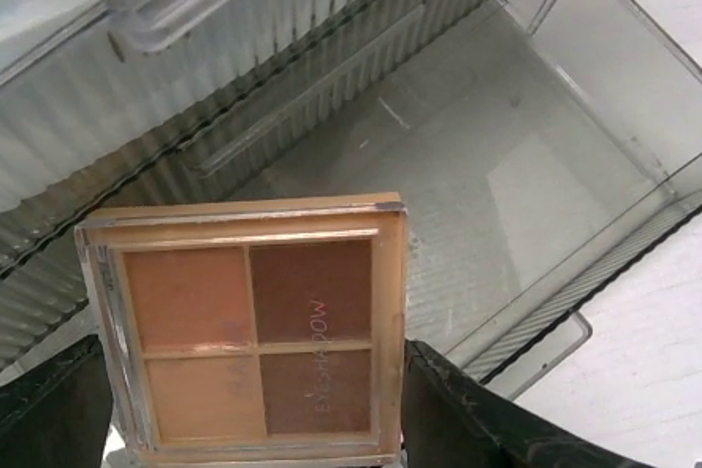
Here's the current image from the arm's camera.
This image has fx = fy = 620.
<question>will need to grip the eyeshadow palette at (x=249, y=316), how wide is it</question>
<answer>6.4 centimeters</answer>
